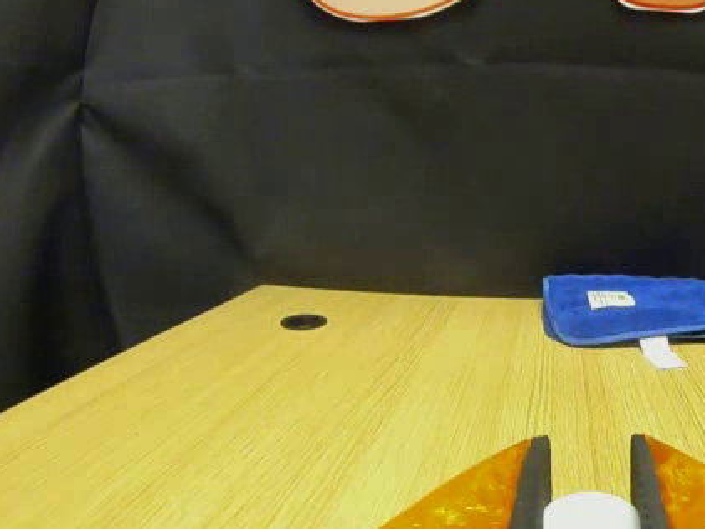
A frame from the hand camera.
Estimate the distance from the camera to the point at 421,169.
A) 134.1 cm
B) 30.5 cm
C) 281.4 cm
D) 63.9 cm
D)

Estimate the distance from the camera to the point at 164,112.
A) 70.8 cm
B) 45.9 cm
C) 109.3 cm
A)

Estimate the distance from the camera to the point at 627,454.
A) 30.5 cm
B) 49.8 cm
A)

Estimate the distance from the camera to the point at 697,148.
A) 47.8 cm
B) 33.0 cm
A)

Estimate the distance from the camera to the point at 585,310.
A) 27.5 cm
B) 53.4 cm
B)

Estimate the distance from the camera to the point at 206,15.
A) 66.5 cm
B) 145.1 cm
C) 30.5 cm
A)

Need depth of the point at 499,260 from the camera.
A) 29.2 cm
B) 64.1 cm
B)

Between the point at 697,148 and the point at 206,15, how far is it?
A) 67.2 cm
B) 32.9 cm
A)

